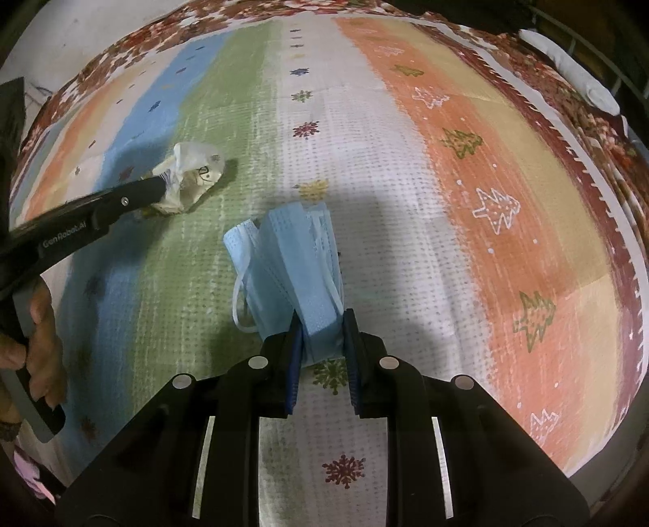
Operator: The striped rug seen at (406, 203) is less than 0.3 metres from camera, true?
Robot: yes
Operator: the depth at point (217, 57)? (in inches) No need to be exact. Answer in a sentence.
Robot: Point (217, 57) has a depth from the camera of 11 inches.
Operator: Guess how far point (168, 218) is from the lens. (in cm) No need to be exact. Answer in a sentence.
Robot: Point (168, 218) has a depth from the camera of 16 centimetres.
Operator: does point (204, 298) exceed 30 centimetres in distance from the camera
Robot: no
